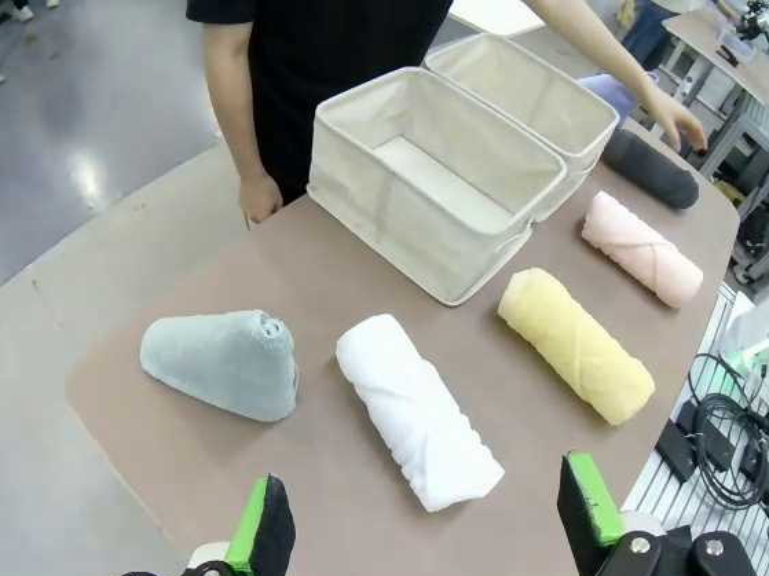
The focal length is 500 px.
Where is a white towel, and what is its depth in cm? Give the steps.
Pixel: (447, 466)
Opposite edges: (355, 326), (470, 497)
Size in the image = √((470 − 355)² + (497 − 326)²) = 206 px
Physical size ≈ 20.8 cm
Distance = focal length × physical size / size in the image = 500 × 20.8 / 206 = 50.5 cm
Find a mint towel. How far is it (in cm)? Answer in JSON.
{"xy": [230, 360], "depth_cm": 41.2}
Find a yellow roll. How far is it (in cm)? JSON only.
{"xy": [607, 377], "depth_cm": 54.3}
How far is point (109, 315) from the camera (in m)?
1.49
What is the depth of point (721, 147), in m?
1.76
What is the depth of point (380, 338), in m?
0.51
